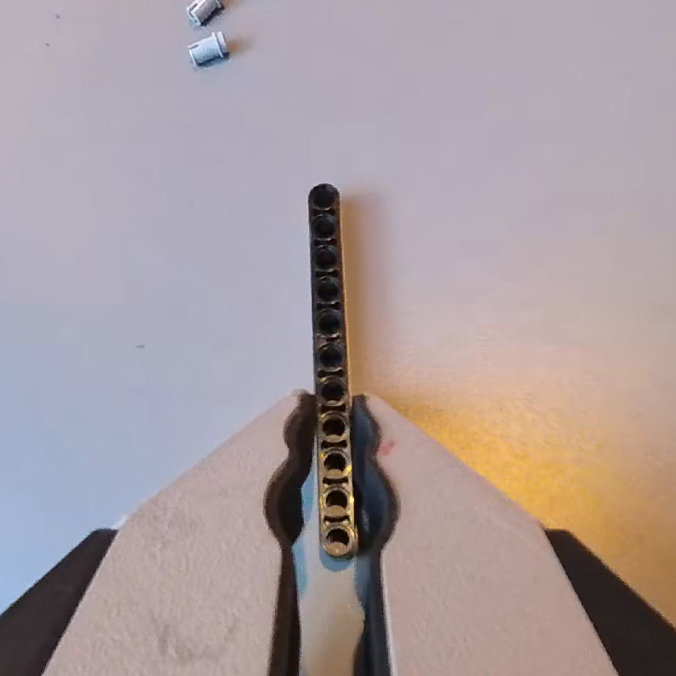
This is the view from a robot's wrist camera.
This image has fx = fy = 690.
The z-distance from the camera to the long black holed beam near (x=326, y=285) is 16.1 centimetres.
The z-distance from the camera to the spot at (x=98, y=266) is 17.9 centimetres.
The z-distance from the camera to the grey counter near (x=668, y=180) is 16.9 centimetres.
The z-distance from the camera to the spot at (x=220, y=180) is 18.5 centimetres.
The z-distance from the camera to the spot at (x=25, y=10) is 21.6 centimetres.
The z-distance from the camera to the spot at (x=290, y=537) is 10.7 centimetres.
